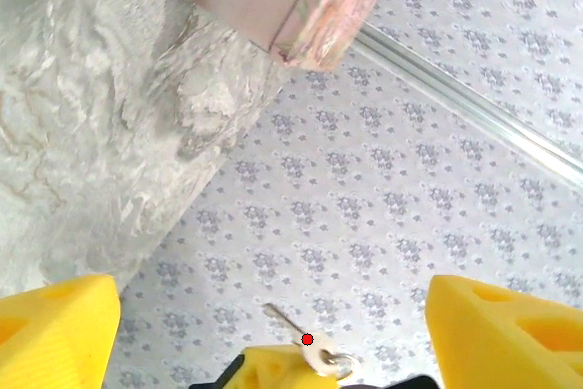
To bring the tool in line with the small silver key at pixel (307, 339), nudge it right.
